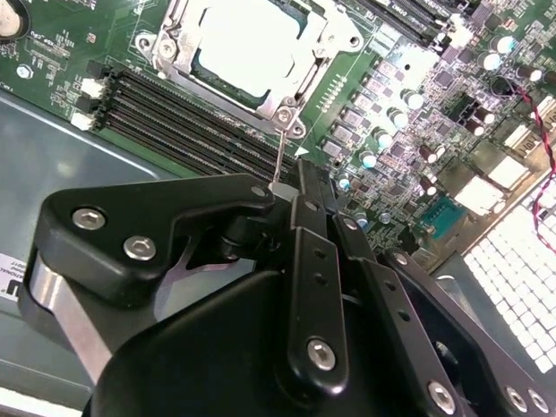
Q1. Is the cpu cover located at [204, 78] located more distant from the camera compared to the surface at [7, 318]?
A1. yes

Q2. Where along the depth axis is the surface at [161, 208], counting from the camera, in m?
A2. 0.085 meters

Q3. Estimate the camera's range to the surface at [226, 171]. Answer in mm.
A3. 218 millimeters

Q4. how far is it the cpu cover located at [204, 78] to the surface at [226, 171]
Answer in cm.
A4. 5.6 centimeters

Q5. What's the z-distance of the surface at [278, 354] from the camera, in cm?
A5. 6.5 centimeters

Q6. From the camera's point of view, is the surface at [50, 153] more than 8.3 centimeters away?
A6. yes

